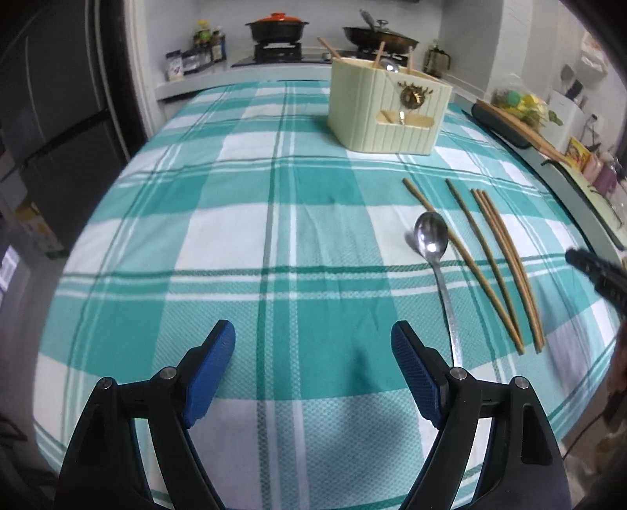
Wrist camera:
Looking at the spot at pixel [133, 112] and the spot at pixel [144, 244], what sits nearer the lens is the spot at pixel [144, 244].
The spot at pixel [189, 405] and the spot at pixel [144, 244] sit about 18.6 centimetres from each other.
As the crow flies, the spot at pixel [133, 112] to the spot at pixel [418, 185] is 79.5 centimetres.
Relative to the camera, the spot at pixel [303, 439] sits at a depth of 10.9 centimetres.
